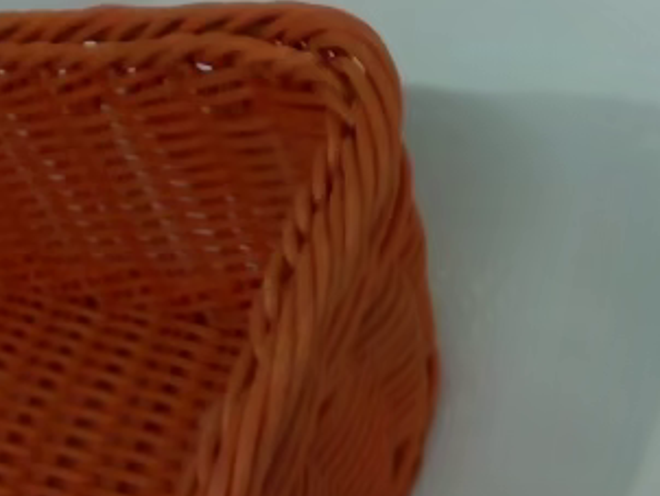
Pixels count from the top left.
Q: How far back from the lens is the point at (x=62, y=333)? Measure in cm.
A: 37.7 cm
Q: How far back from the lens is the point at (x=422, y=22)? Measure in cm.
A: 37.4 cm
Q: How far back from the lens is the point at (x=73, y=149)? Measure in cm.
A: 32.6 cm
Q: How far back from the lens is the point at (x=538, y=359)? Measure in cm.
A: 29.8 cm
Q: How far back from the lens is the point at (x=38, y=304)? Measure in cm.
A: 38.6 cm
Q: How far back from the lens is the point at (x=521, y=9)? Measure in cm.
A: 35.5 cm
